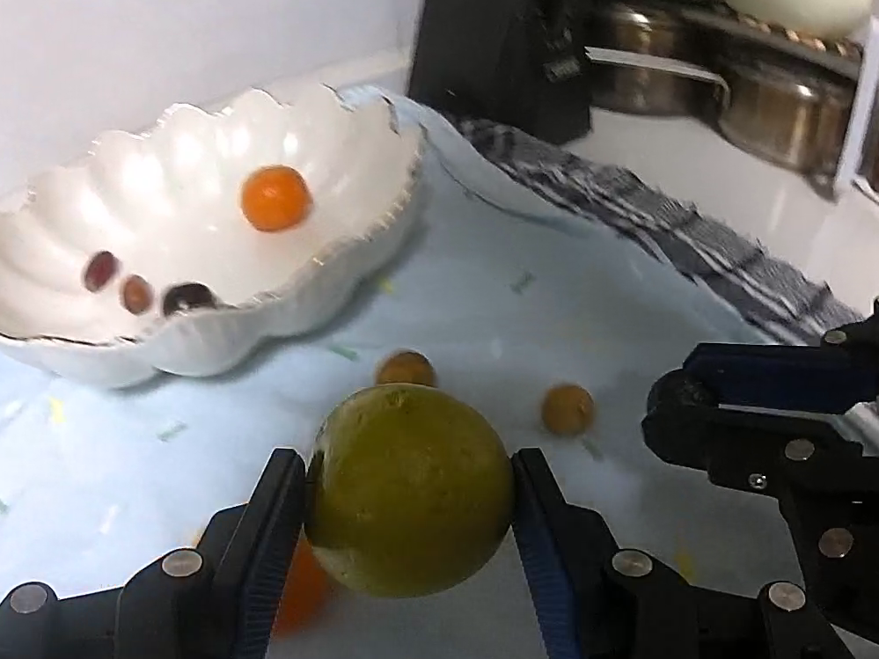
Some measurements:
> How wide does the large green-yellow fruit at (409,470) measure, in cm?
4.0 centimeters wide.
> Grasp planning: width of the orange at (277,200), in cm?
Just about 4.3 centimeters.
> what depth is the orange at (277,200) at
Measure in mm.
Roughly 317 millimeters.
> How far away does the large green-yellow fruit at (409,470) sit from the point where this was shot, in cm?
Depth: 9.5 centimeters.
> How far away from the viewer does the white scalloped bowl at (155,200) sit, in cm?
Maybe 36.3 centimeters.
